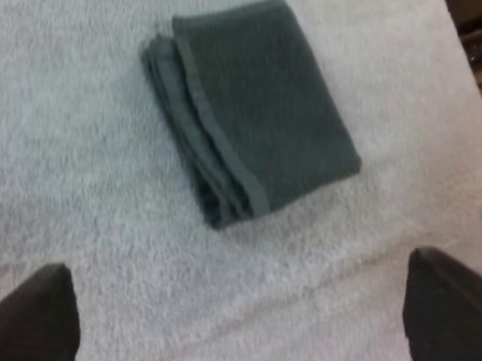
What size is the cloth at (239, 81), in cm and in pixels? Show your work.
True size: about 14.2 cm
Edge pixels: (212, 14), (288, 202)
Size in pixels = sqrt((288 - 212)^2 + (202 - 14)^2) = 203 px
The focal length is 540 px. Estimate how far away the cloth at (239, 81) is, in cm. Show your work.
Depth = focal length * true size / size in pixels = 540 * 14.2 / 203 = 37.8 cm
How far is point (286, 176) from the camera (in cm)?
37.2
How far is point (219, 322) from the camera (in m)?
0.314
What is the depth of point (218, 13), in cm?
38.4
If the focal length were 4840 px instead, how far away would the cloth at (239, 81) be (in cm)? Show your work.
Depth = focal length * true size / size in pixels = 4840 * 14.2 / 203 = 338.6 cm
